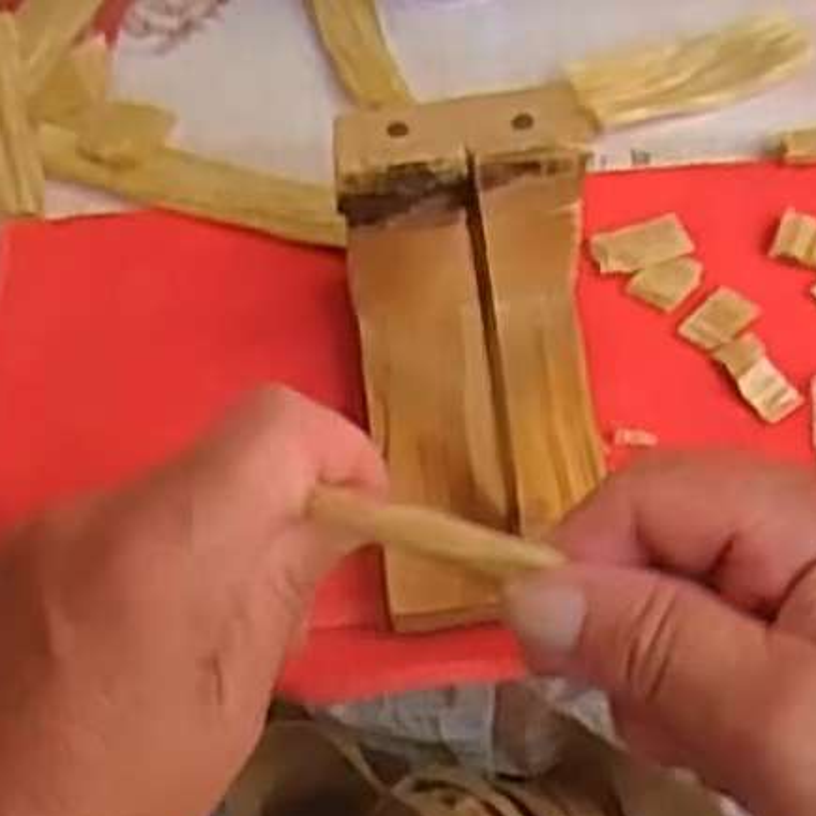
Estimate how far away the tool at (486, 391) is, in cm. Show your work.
Edges: (430, 100), (496, 619)
Physical size across the line of sight ≈ 13.0 cm
Size in pixels = sqrt((496 - 430)^2 + (619 - 100)^2) = 523 px
Focal length ≈ 1420 px
Distance = focal length * physical size / size in pixels = 1420 * 13.0 / 523 = 35.3 cm
